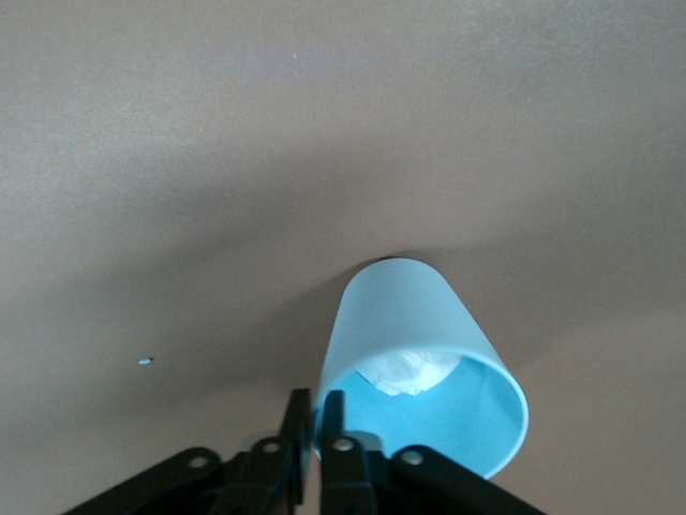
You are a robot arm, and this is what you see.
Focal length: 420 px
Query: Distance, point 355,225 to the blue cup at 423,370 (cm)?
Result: ~7.5 cm
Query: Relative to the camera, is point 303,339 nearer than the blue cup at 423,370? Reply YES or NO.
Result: NO
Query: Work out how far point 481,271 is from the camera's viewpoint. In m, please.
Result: Close to 0.206 m.
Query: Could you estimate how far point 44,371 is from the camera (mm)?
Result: 254 mm or so.
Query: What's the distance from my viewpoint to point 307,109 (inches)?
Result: Maybe 7.3 in.
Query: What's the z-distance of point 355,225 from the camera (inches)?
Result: Roughly 8.0 in.
